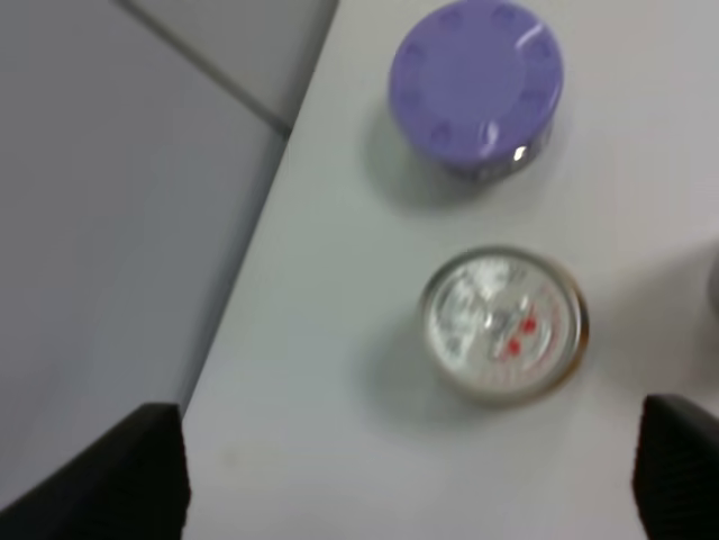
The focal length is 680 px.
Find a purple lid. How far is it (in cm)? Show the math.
Position in the image: (474, 82)
Opposite edges: (403, 39), (549, 125)
Apparent size = sqrt((549 - 403)^2 + (125 - 39)^2) = 169 px
Actual size ≈ 7.5 cm
Depth = focal length * actual size / apparent size = 680 * 7.5 / 169 = 30.2 cm
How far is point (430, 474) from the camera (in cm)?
32.4
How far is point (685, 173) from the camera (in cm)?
31.3
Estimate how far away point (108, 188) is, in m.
0.32
